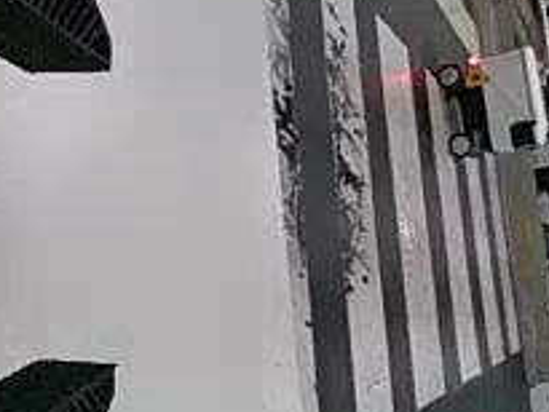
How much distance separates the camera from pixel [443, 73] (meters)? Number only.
4.401

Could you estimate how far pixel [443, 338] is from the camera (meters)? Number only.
3.558

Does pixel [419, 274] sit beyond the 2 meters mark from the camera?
Yes.

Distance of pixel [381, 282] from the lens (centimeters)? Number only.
282.4

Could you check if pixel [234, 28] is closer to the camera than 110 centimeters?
Yes.

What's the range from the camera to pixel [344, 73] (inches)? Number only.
111.3

